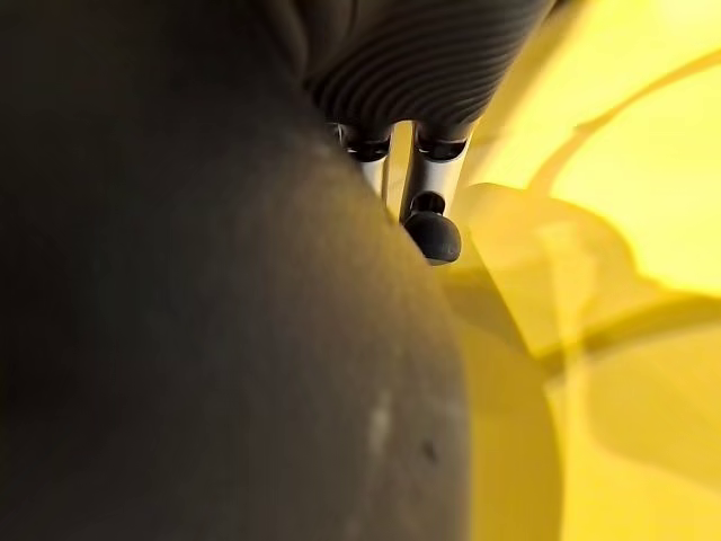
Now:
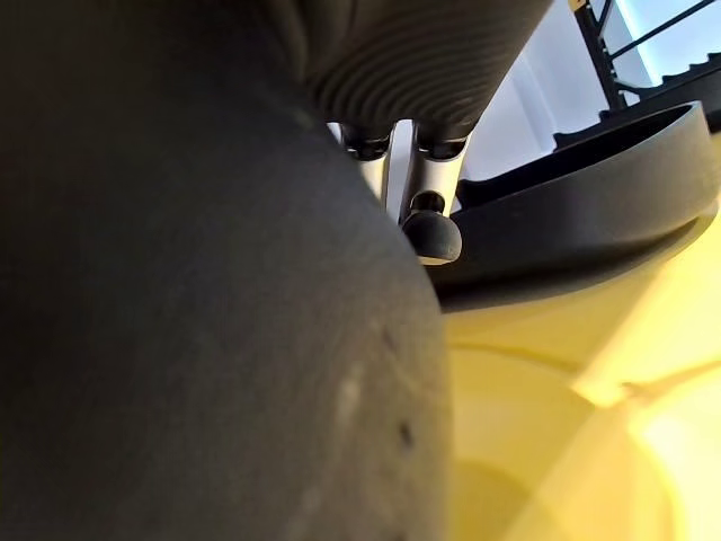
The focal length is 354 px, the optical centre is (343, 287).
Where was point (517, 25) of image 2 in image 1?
on the gripper
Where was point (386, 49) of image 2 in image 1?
on the gripper
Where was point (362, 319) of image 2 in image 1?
moved
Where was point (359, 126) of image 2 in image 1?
on the gripper
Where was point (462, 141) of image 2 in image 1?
on the gripper
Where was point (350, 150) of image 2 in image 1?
on the gripper
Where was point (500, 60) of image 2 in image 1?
on the gripper
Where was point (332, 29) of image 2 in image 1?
on the gripper
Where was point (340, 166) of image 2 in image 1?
on the gripper
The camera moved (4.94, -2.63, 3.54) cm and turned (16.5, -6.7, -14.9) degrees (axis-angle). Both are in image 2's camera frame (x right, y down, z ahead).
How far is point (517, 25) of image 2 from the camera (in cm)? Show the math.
In image 1: it moves with the camera, so can't triangulate
Estimated depth ≈ 7.1 cm
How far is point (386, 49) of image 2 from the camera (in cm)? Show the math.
In image 1: it moves with the camera, so can't triangulate
Estimated depth ≈ 7.2 cm
